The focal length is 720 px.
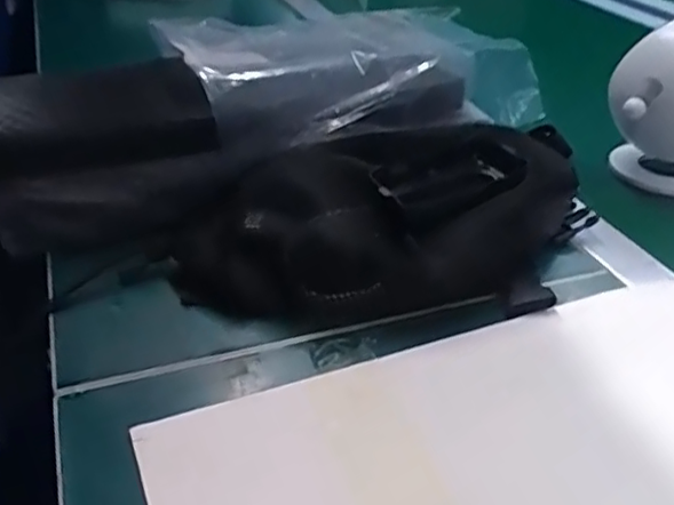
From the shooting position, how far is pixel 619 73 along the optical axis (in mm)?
560

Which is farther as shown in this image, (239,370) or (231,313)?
(231,313)

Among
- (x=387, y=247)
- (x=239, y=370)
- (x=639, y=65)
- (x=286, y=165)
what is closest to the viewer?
(x=239, y=370)

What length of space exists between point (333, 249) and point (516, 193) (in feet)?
0.393

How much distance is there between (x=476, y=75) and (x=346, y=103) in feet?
0.357

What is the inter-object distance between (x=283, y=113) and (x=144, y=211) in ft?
0.377

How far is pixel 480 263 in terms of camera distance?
44.2 centimetres

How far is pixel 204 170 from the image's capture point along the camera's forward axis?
1.622 feet

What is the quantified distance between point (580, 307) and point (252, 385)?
0.200 meters

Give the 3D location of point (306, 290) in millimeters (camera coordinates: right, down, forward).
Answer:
(-19, 23, 436)

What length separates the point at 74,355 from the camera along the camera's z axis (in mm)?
422

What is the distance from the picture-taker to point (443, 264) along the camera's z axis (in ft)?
1.435

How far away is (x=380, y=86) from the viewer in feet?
1.657

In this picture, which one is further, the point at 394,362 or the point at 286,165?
the point at 286,165

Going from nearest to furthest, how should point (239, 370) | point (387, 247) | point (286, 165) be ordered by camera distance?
point (239, 370), point (387, 247), point (286, 165)

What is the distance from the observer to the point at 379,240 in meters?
0.440

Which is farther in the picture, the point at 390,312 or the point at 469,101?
the point at 469,101

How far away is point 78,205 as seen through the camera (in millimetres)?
475

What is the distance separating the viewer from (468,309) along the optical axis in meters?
0.438

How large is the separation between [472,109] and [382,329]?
0.724ft

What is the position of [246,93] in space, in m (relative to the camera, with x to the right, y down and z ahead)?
(-0.059, -0.104, 0.474)

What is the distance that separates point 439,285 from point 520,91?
19.5 cm

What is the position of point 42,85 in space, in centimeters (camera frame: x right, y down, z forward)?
(-22.0, -12.5, 54.5)
